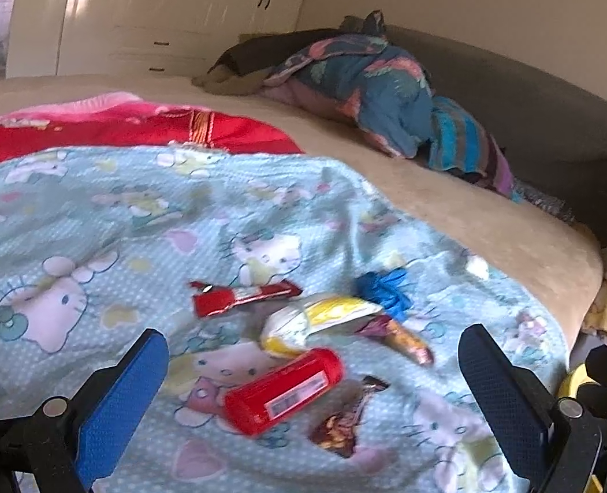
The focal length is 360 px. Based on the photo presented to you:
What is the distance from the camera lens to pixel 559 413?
6.2cm

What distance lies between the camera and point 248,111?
122.5 centimetres

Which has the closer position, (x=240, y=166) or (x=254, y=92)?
(x=240, y=166)

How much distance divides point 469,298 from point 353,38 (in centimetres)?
124.5

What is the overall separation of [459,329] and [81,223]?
434 millimetres

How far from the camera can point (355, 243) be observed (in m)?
0.454

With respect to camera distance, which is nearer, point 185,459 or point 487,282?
point 185,459

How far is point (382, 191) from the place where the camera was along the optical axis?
796mm

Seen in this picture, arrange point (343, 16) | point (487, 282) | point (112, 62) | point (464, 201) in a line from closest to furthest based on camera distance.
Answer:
point (487, 282)
point (464, 201)
point (112, 62)
point (343, 16)

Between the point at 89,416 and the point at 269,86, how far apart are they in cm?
168.0

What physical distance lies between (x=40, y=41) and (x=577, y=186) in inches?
127.48

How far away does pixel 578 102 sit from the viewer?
121.4 cm

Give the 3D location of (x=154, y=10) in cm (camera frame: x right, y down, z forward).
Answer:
(-110.0, -171.1, 201.1)

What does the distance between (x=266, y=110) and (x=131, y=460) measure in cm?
131.2

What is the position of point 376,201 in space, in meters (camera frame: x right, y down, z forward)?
(0.131, -0.080, 0.625)

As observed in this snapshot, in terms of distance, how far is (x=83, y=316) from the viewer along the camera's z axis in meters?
0.237

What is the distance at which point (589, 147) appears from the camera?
1166mm

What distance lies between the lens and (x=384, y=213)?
22.77 inches

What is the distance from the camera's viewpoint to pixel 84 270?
0.262 metres

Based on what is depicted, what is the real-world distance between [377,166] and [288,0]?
252.7 cm

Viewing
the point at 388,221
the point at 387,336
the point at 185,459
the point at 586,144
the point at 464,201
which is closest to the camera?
the point at 185,459

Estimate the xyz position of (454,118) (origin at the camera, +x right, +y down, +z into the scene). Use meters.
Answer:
(0.555, -0.468, 1.164)

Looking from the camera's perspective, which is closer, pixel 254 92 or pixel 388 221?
pixel 388 221
